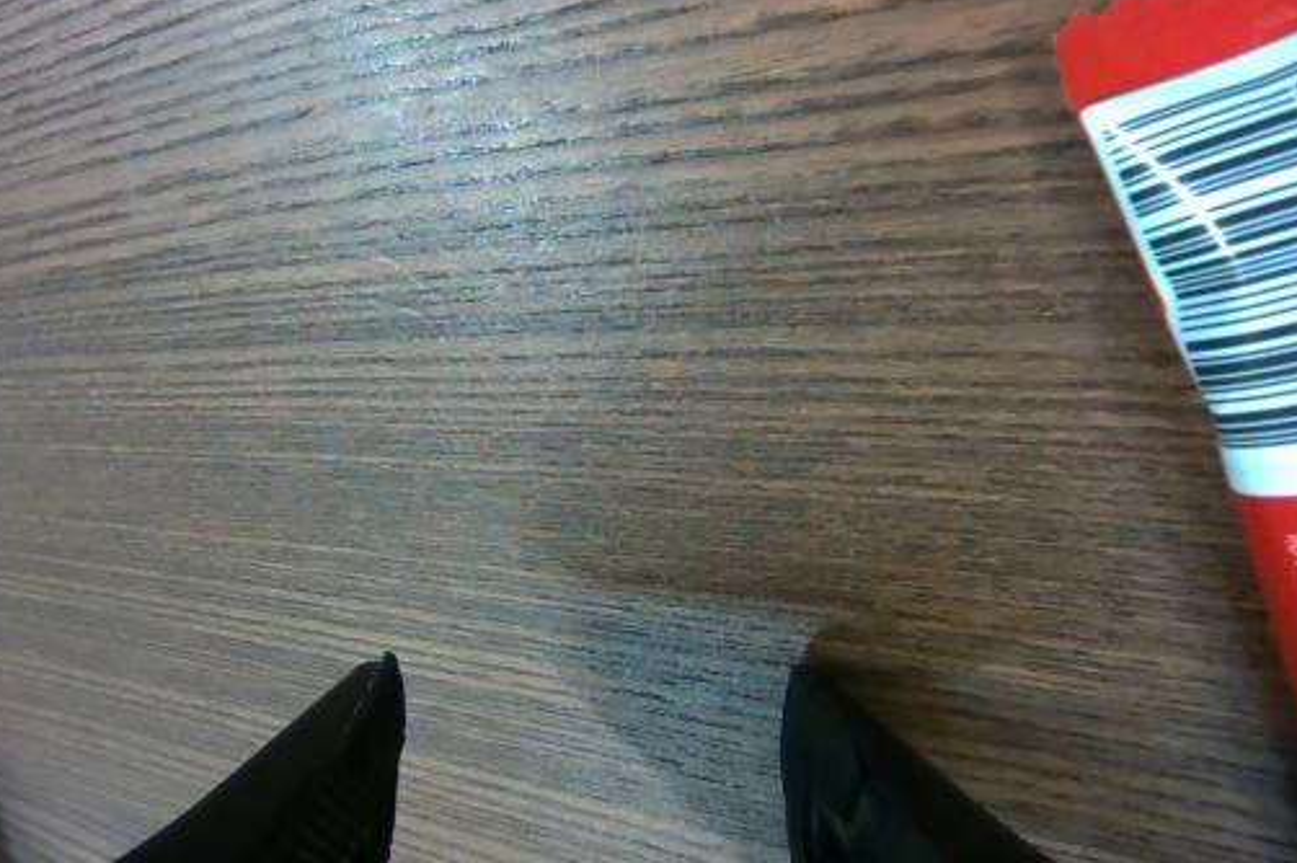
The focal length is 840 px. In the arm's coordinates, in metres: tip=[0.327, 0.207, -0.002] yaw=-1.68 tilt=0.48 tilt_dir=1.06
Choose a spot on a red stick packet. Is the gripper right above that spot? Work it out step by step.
Red stick packet: pixel (1249, 76)
Where the gripper would land: (634, 652)
Error right in the image ≈ 0.051 m
Error up in the image ≈ 0.065 m
Image right, in the arm's axes = (cos(yaw), sin(yaw)) = (cos(-1.68), sin(-1.68)) = (-0.109, -0.994)
Image up, in the arm's axes = (-sin(yaw), cos(yaw)) = (0.994, -0.109)
Move = error right × image right + error up × image up = 0.051 × (-0.109, -0.994) + 0.065 × (0.994, -0.109) = (0.059, -0.058) m
New position = tip + move = (0.327, 0.207) + (0.059, -0.058) = (0.386, 0.149) m
Length of the move = √(0.059² + (-0.058)²) = 0.083 m
Lined up (within 0.02 m)? 0.083 ≥ 0.02, so no
